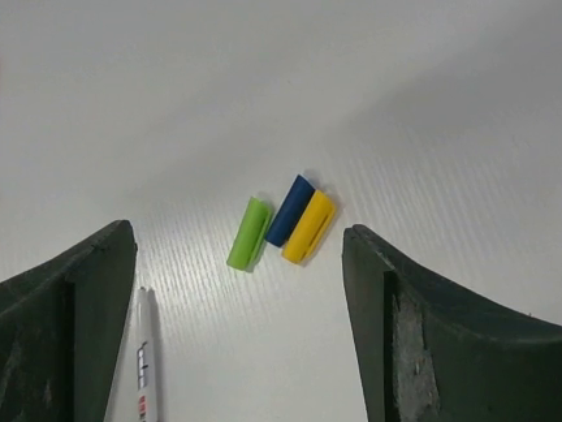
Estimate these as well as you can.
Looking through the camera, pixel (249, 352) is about 11.3 in away.
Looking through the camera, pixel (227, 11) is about 13.6 in away.
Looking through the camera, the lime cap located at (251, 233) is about 11.6 in away.
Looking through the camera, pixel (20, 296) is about 3.6 in away.
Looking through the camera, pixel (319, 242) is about 11.3 in away.
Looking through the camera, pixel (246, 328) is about 11.4 in away.
